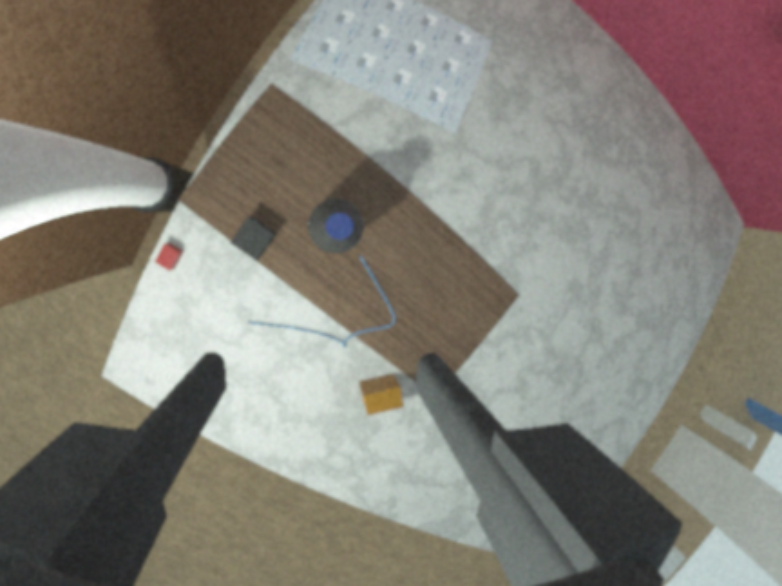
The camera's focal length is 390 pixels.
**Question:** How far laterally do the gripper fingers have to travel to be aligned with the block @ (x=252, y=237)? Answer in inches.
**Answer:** left by 4.0 inches

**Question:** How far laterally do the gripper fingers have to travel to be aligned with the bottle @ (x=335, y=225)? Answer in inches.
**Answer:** right by 0.6 inches

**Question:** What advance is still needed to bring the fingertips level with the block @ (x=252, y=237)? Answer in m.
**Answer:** 0.432 meters

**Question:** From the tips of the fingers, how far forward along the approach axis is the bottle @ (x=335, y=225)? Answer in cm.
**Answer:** 29.7 centimeters

